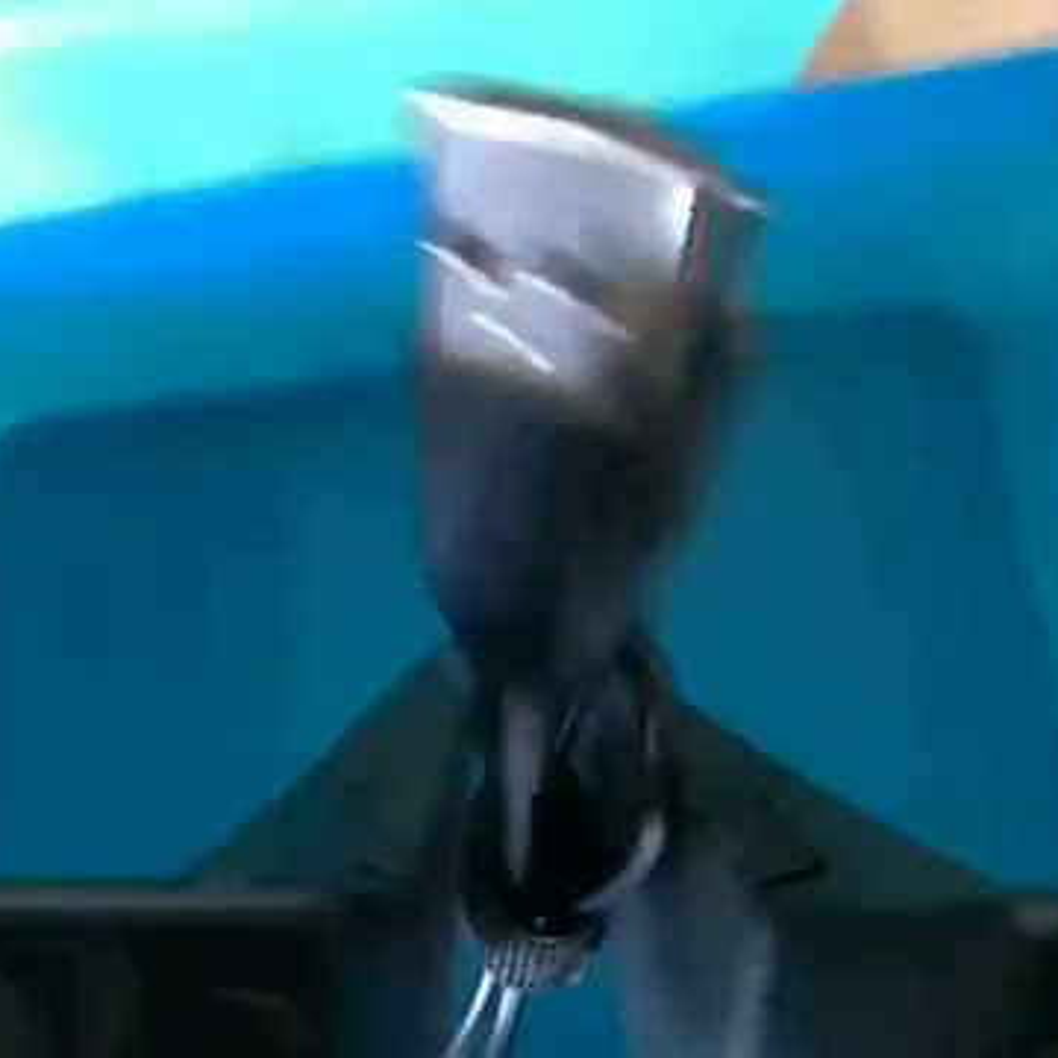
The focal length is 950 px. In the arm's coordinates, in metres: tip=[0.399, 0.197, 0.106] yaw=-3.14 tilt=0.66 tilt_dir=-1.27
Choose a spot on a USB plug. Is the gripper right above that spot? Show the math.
USB plug: at (562, 280)
Going straight down, the gripper lands at: (533, 703)
Error right in the picture ≈ 0.010 m
Error up in the picture ≈ 0.021 m
Picture right, in the arm's axes = (cos(yaw), sin(yaw)) = (cos(-3.14), sin(-3.14)) = (-1.000, -0.002)
Picture up, in the arm's axes = (-sin(yaw), cos(yaw)) = (0.002, -1.000)
Move = error right × picture right + error up × picture up = 0.010 × (-1.000, -0.002) + 0.021 × (0.002, -1.000) = (-0.010, -0.021) m
New position = tip + move = (0.399, 0.197) + (-0.010, -0.021) = (0.389, 0.176) m
Length of the move = √((-0.010)² + (-0.021)²) = 0.023 m
Lined up (within 0.02 m)? 0.023 ≥ 0.02, so no
